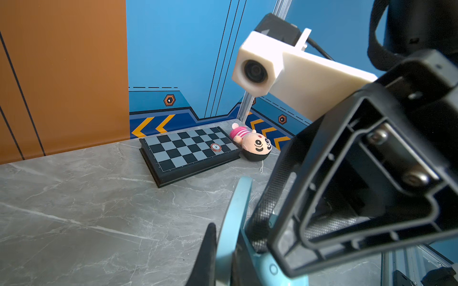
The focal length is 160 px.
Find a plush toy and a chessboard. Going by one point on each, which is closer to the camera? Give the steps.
Plush toy: at (256, 146), depth ≈ 57.5 cm
Chessboard: at (182, 154), depth ≈ 48.5 cm
Compare the depths: 48.5 < 57.5
Closer to the camera: chessboard
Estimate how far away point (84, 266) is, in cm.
26.4
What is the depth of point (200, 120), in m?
0.751
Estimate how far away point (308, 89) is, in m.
0.115
